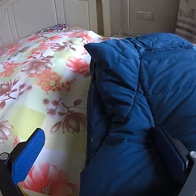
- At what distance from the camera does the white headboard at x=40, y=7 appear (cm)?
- 96.3 centimeters.
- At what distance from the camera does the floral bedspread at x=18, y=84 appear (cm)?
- 22.6 centimeters.
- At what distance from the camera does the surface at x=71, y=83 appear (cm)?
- 28.0 centimeters.
